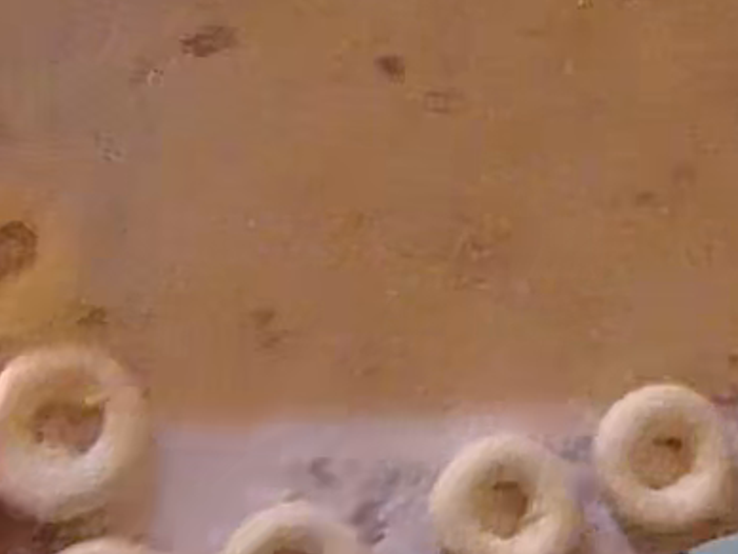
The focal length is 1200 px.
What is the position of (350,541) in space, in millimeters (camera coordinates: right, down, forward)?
(-8, 120, 550)

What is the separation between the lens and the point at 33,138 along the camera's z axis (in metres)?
0.552

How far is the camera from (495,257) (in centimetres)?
59.1

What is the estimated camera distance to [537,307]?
59.0cm

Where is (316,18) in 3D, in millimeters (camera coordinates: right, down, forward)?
(-25, -125, 584)

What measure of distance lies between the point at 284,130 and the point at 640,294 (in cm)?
19.3

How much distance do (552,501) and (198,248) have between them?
20.3cm

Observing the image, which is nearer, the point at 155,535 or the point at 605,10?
the point at 155,535

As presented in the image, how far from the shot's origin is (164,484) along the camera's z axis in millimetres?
545

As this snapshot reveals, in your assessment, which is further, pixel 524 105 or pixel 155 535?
pixel 524 105

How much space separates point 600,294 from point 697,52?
134 mm

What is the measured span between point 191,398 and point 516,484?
0.154 metres

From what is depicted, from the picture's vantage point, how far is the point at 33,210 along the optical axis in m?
0.551

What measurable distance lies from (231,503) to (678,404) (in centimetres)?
21.4

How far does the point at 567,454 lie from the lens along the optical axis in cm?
55.6

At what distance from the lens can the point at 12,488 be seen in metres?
0.525

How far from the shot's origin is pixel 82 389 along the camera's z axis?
53.6 centimetres

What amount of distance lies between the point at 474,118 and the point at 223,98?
12.2cm

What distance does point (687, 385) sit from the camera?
1.916 feet

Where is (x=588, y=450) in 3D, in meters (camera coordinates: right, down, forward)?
(0.103, 0.081, 0.558)
